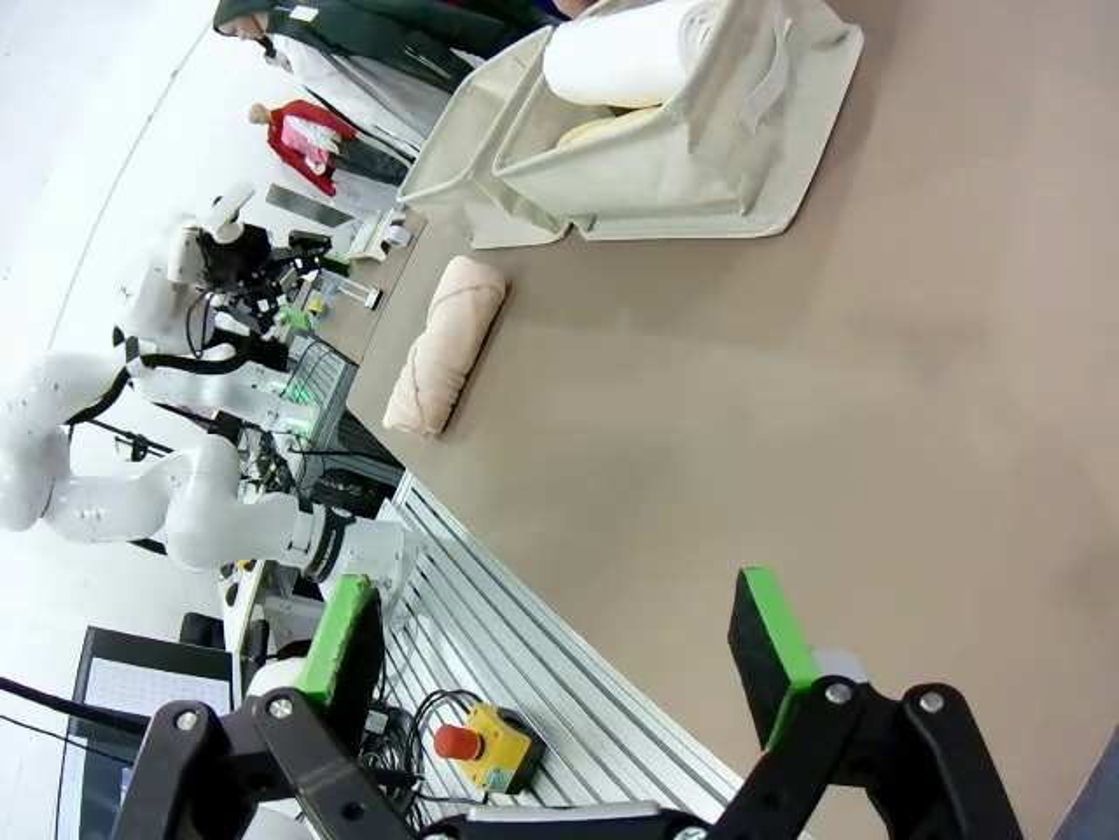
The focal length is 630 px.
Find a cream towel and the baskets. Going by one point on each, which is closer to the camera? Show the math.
Cream towel: at (446, 342), depth ≈ 69.4 cm
Baskets: at (665, 158), depth ≈ 37.4 cm
Compare the depths: 37.4 < 69.4
Answer: baskets
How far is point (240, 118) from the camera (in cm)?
365.1
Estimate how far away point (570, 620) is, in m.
0.443
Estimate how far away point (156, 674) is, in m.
1.086
